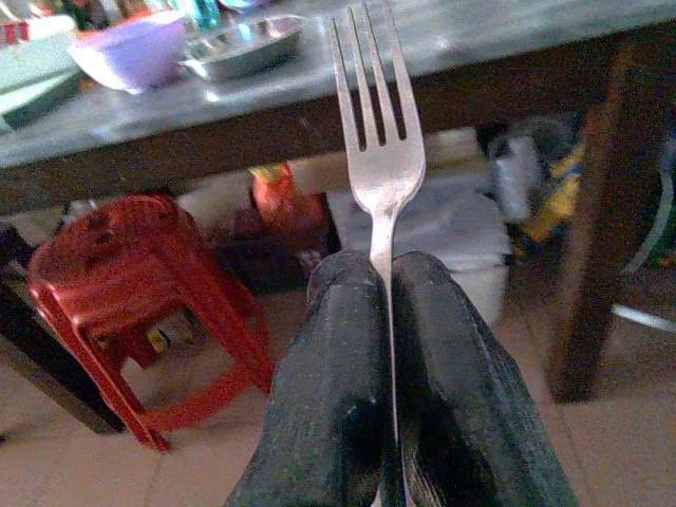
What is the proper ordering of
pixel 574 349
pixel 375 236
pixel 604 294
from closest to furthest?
pixel 375 236, pixel 604 294, pixel 574 349

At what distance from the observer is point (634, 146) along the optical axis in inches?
18.73

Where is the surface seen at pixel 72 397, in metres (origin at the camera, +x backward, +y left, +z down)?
(-0.932, 0.588, 0.332)

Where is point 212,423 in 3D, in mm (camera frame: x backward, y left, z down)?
(-994, 295, 413)

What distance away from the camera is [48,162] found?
0.523m

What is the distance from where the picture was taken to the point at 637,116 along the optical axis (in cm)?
45.1

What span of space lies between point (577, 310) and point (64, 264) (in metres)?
0.899

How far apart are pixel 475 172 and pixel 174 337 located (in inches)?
35.90

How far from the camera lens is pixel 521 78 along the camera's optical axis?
0.425 meters

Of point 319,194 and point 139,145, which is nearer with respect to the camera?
point 139,145

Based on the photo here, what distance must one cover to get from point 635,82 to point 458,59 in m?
0.185

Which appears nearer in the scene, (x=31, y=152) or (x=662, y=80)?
(x=662, y=80)

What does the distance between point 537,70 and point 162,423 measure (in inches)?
38.41

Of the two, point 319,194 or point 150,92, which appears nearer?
point 150,92

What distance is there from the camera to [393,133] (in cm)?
12.5

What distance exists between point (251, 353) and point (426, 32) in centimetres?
73.4

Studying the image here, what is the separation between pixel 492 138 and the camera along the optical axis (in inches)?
40.29

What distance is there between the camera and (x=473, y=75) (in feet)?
1.384

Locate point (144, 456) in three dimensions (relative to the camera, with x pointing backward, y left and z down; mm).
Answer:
(-969, 446, 481)

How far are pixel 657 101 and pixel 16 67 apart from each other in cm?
87.8

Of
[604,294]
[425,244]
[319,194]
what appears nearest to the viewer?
[604,294]

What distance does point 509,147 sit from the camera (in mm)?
983

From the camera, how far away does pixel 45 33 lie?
692mm
